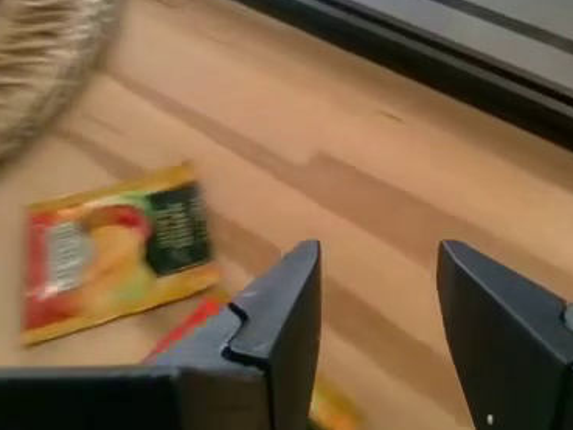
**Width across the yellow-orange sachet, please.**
7.6 cm.

